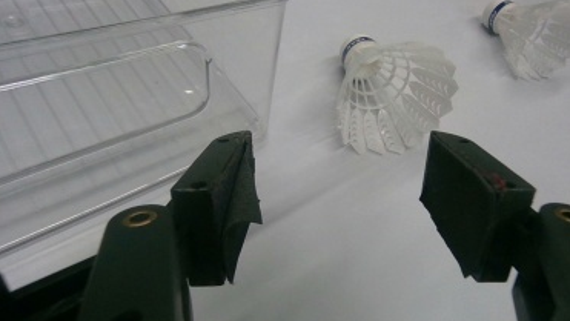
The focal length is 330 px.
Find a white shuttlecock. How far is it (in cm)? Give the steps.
Pixel: (400, 86)
Endpoints: (341, 92), (451, 102)
Apparent size = √((451 − 341)² + (102 − 92)²) = 110 px
Physical size ≈ 6.5 cm
Distance from the camera = focal length × physical size / apparent size = 330 × 6.5 / 110 = 19.5 cm
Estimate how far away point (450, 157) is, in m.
0.09
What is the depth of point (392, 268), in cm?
15.6
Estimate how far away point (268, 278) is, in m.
0.14
